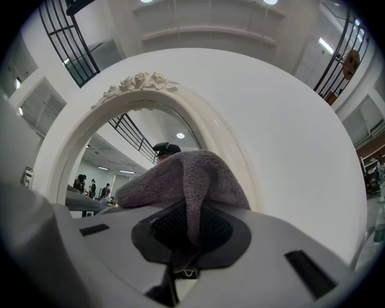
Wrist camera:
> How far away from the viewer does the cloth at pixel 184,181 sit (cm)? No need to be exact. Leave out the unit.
9
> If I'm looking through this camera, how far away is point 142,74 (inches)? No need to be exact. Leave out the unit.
8
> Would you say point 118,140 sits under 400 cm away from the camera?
Yep.
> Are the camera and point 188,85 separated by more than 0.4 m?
Nope.
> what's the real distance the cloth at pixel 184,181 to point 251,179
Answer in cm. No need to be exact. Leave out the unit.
7
